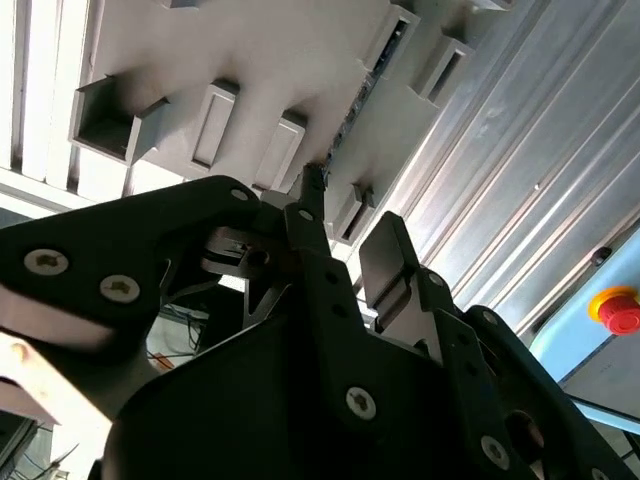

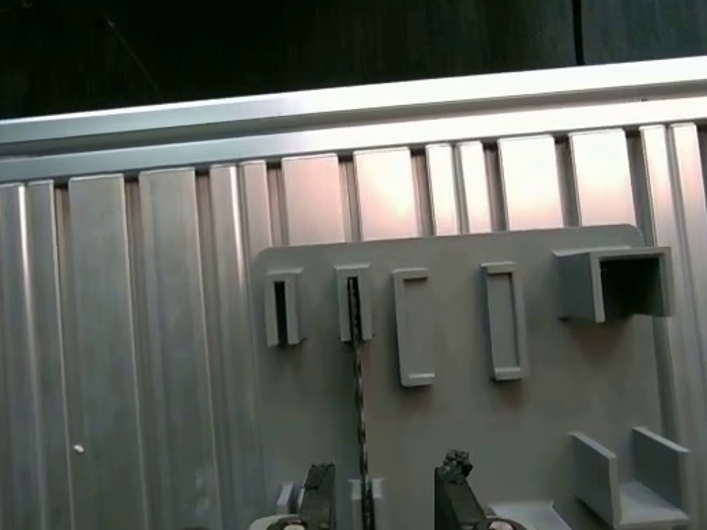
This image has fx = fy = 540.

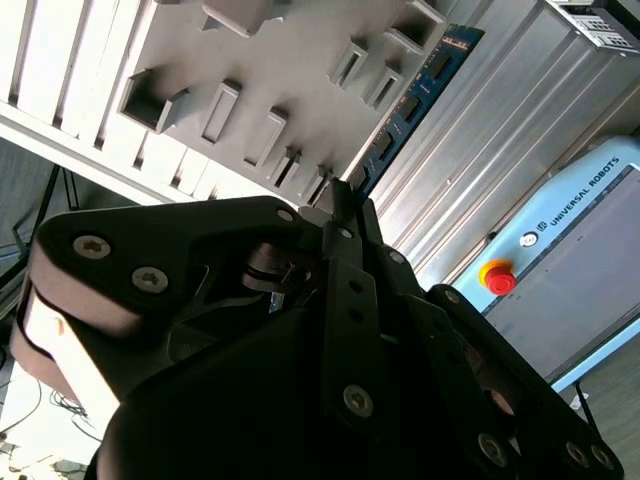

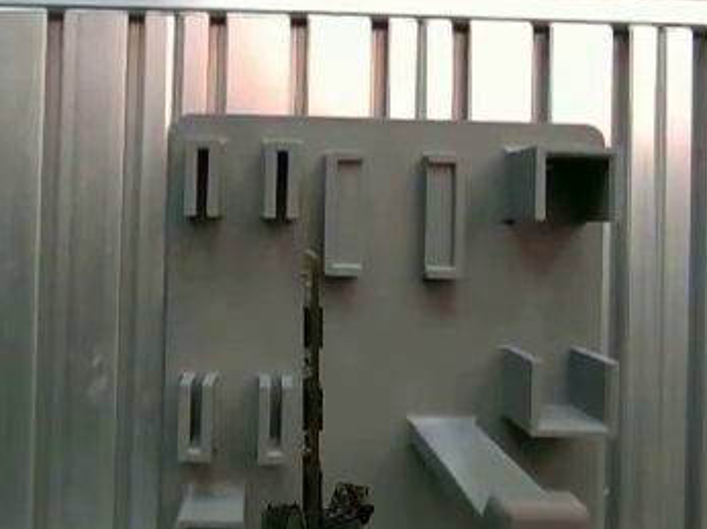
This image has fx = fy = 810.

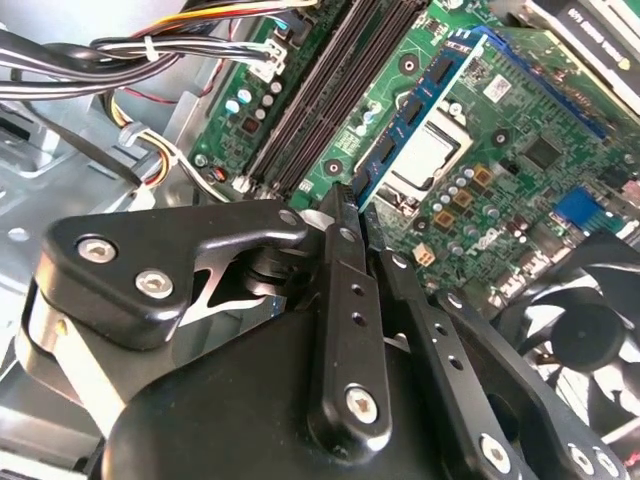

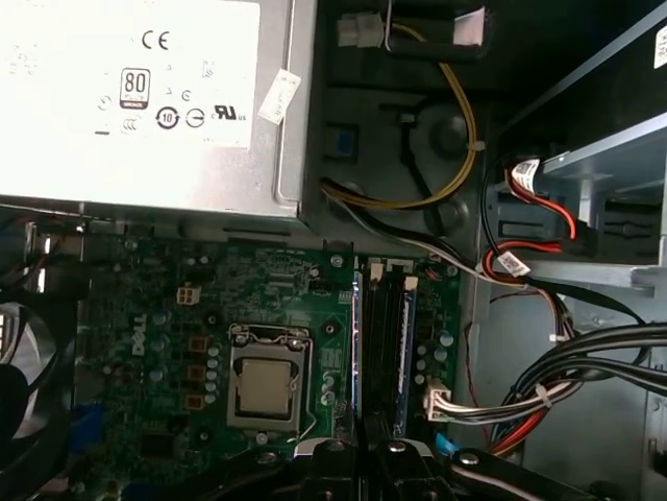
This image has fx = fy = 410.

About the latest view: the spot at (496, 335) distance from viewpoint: 28 cm
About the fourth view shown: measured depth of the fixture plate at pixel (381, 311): 39 cm
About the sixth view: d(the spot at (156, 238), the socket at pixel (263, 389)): 12 cm
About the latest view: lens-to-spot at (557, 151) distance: 19 cm
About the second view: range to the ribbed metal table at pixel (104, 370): 29 cm
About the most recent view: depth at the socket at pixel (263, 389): 26 cm
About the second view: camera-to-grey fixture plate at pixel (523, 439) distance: 28 cm
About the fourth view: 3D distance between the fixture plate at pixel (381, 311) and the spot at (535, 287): 8 cm
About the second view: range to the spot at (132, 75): 113 cm
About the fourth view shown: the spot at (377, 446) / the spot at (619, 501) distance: 12 cm
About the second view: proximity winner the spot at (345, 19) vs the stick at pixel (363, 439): The stick at pixel (363, 439)
